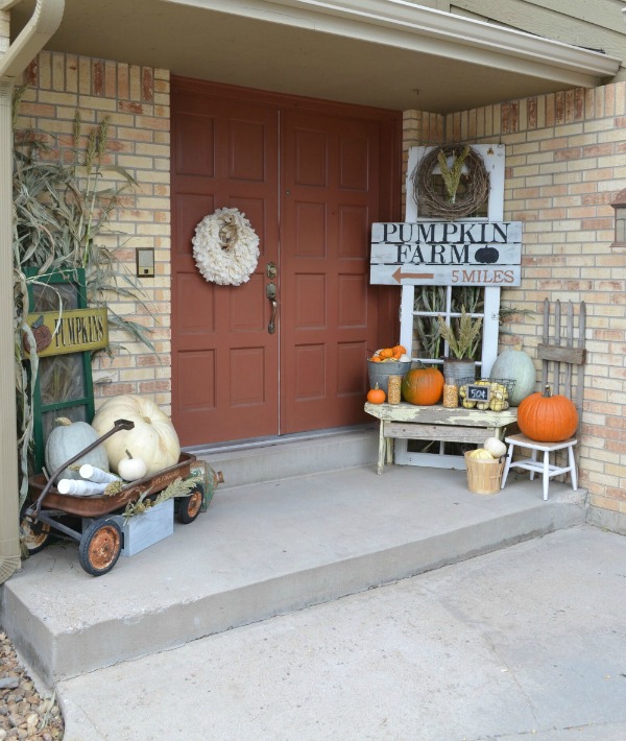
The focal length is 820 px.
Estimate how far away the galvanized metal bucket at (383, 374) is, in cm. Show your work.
Opposite edges: (367, 369), (410, 369)
Physical size ≈ 29.3 cm
Apparent size = 410 - 367 = 43 px
Distance from the camera = focal length · physical size / apparent size = 820 · 29.3 / 43 = 558.7 cm
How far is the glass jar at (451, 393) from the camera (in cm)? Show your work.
Opposite edges: (451, 379), (450, 408)
Physical size ≈ 19.2 cm
Apparent size = √((451 - 450)² + (408 - 379)²) = 29 px
Distance from the camera = focal length · physical size / apparent size = 820 · 19.2 / 29 = 542.9 cm
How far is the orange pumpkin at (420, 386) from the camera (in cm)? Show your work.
Opposite edges: (401, 386), (443, 386)
Physical size ≈ 27.9 cm
Apparent size = 443 - 401 = 42 px
Distance from the camera = focal length · physical size / apparent size = 820 · 27.9 / 42 = 544.7 cm
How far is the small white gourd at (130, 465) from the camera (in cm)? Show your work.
Opposite edges: (119, 462), (145, 475)
Physical size ≈ 13.7 cm
Apparent size = √((145 - 119)² + (475 - 462)²) = 29 px
Distance from the camera = focal length · physical size / apparent size = 820 · 13.7 / 29 = 387.4 cm
